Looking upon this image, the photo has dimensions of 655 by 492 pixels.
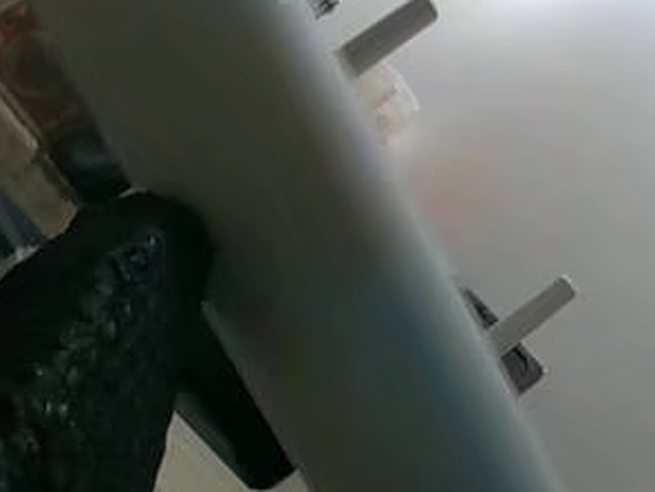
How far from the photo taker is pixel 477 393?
0.105 meters

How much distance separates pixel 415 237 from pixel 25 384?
0.049 meters

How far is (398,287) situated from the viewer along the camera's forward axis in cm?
10.1

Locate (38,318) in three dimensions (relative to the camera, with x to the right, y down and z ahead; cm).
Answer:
(-2.3, 0.6, 7.3)

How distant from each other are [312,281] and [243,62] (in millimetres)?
26

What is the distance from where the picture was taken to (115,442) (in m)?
0.077

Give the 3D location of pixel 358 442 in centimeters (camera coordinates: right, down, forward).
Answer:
(0.4, 2.3, 10.7)

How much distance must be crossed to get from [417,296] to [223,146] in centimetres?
2.8

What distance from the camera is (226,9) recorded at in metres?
0.092

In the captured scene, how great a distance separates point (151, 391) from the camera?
0.275 feet

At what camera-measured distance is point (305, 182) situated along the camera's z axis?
3.83 inches

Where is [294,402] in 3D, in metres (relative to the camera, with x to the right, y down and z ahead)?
(-0.004, 0.018, 0.108)

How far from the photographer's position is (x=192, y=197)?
0.328 feet

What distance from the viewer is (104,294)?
7.8 cm

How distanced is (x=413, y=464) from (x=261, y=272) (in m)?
0.029

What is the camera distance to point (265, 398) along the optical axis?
0.364ft
